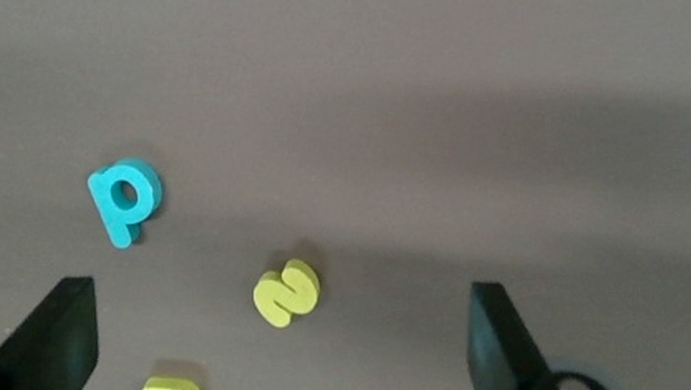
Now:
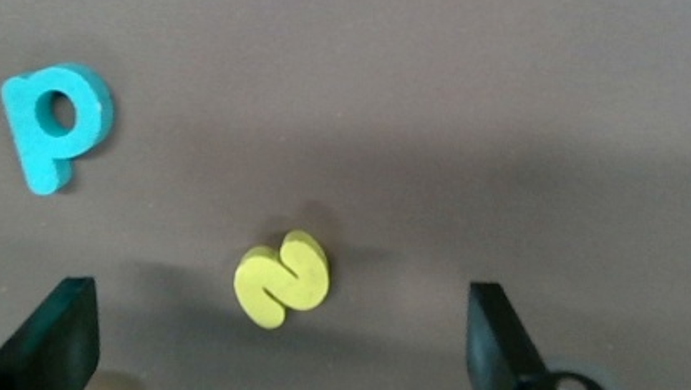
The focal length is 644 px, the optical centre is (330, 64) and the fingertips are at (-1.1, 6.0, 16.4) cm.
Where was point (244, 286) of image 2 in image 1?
[261, 300]
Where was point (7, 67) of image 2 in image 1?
[90, 164]
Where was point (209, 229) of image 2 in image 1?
[235, 262]
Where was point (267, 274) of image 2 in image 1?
[275, 291]
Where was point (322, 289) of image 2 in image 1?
[313, 299]
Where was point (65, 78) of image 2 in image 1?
[127, 171]
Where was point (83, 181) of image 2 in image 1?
[147, 237]
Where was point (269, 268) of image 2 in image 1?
[275, 287]
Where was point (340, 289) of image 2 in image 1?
[330, 297]
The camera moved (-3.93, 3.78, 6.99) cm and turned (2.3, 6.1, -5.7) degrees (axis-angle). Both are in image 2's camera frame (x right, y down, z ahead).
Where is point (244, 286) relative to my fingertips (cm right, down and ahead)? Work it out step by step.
Same point in image 1: (261, 300)
Lens distortion: small
Without the rotation = (261, 300) rotated by (-2.3, -6.1, 5.7) degrees = (164, 323)
Parallax in x = 164 - 244 = -80 px
Pixels from centre = 164 - 330 = -166 px
Depth = (focal length * move right - pixels from centre * move ahead) / parallax = (644 * (-3.93) - (-166) * 6.99) / (-80) = (-2530.92 - (-1160.34)) / (-80) = -1370.58 / (-80) = 17.1 cm
Right of the camera = (x - centre x) * depth / focal length = (244 - 330) * 17.1 / 644 = -2.3 cm
Down from the camera = (y - centre y) * depth / focal length = (286 - 64) * 17.1 / 644 = 5.9 cm
Offset = (right, down, depth) - fingertips = (-2.3, 5.9, 17.1) - (-1.1, 6.0, 16.4) = (-1.2, -0.1, 0.7) cm
If I closed now, would that point be between the fingertips? maybe
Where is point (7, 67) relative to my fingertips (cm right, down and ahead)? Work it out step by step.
Same point in image 1: (90, 164)
Lens distortion: small
Without the rotation = (90, 164) rotated by (-2.3, -6.1, 5.7) degrees = (-4, 167)
Parallax in y = 167 - 67 = 100 px
Pixels from centre = 167 - 64 = 103 px
Depth = (focal length * move down - pixels from centre * move ahead) / parallax = (644 * 3.78 - 103 * 6.99) / 100 = (2434.32 - 719.97) / 100 = 1714.35 / 100 = 17.1 cm
Right of the camera = (x - centre x) * depth / focal length = (7 - 330) * 17.1 / 644 = -8.6 cm
Down from the camera = (y - centre y) * depth / focal length = (67 - 64) * 17.1 / 644 = 0.1 cm
Offset = (right, down, depth) - fingertips = (-8.6, 0.1, 17.1) - (-1.1, 6.0, 16.4) = (-7.5, -5.9, 0.7) cm
If I closed now, would that point be between the fingertips? no
